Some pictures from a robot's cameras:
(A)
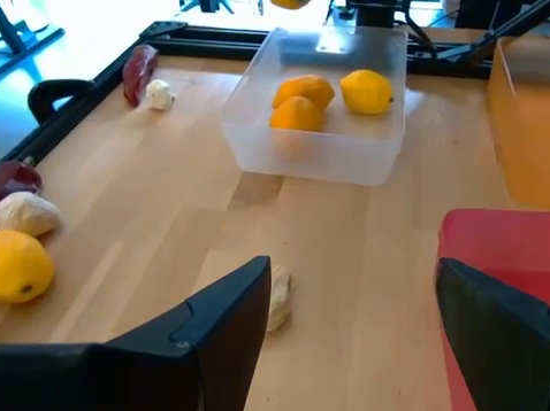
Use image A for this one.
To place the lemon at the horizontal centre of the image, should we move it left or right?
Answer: right
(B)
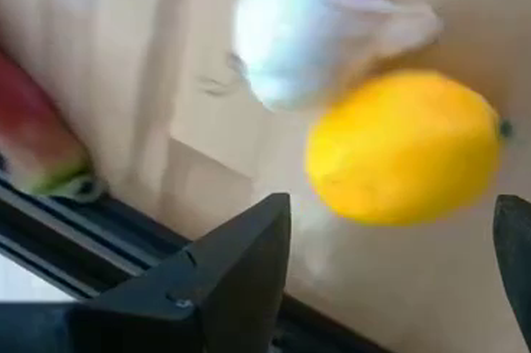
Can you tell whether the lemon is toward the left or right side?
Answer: right
